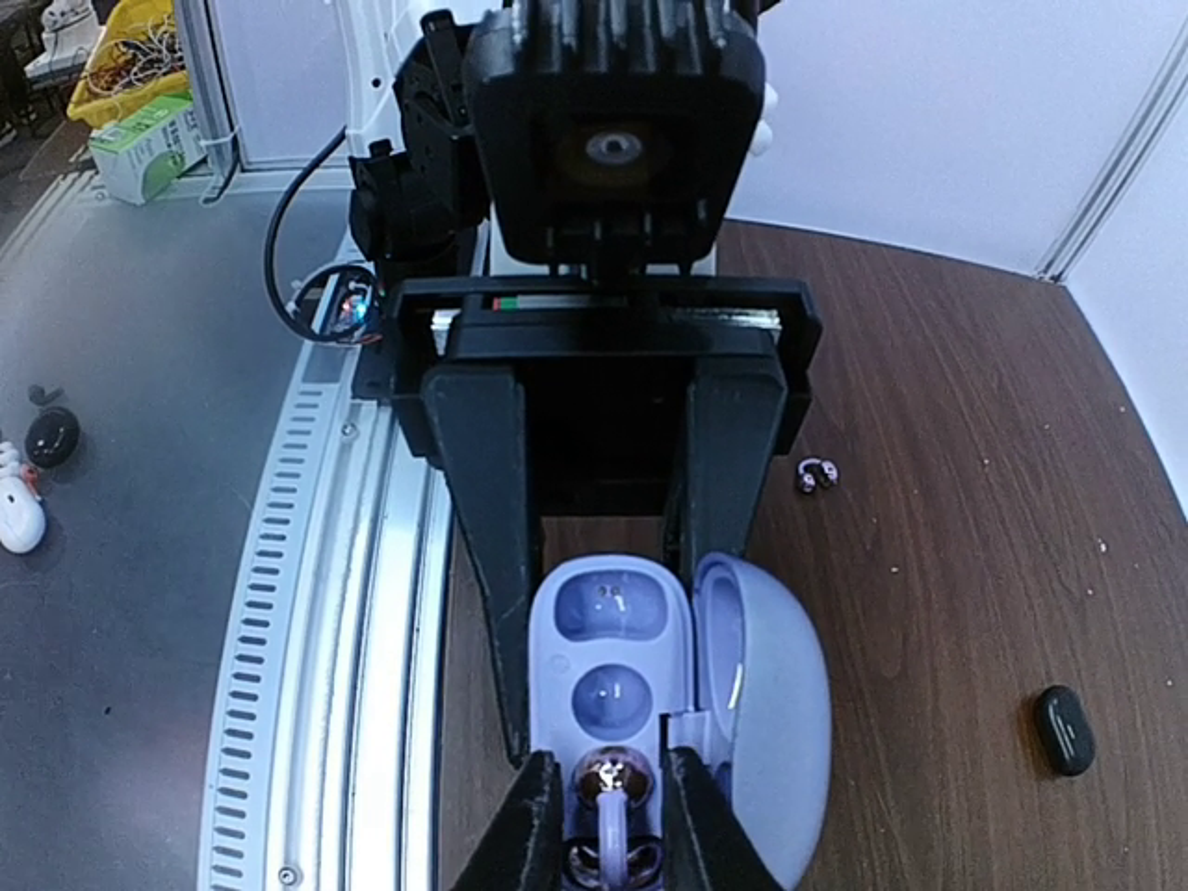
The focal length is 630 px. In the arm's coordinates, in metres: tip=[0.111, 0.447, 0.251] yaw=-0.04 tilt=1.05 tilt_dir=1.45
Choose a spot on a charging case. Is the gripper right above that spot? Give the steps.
Charging case: at (641, 669)
Spot straight below the gripper: (613, 779)
Gap right in the picture ≈ 0.004 m
Gap up in the picture ≈ 0.017 m
Picture right, in the arm's axes = (cos(yaw), sin(yaw)) = (cos(-0.04), sin(-0.04)) = (0.999, -0.040)
Picture up, in the arm's axes = (-sin(yaw), cos(yaw)) = (0.040, 0.999)
Move = gap right * picture right + gap up * picture up = 0.004 * (0.999, -0.040) + 0.017 * (0.040, 0.999) = (0.005, 0.017) m
New position = tip + move = (0.111, 0.447) + (0.005, 0.017) = (0.116, 0.464) m
Distance to move = sqrt(0.005^2 + 0.017^2) = 0.018 m
Lined up (within 0.02 m)? 0.018 < 0.02, so yes
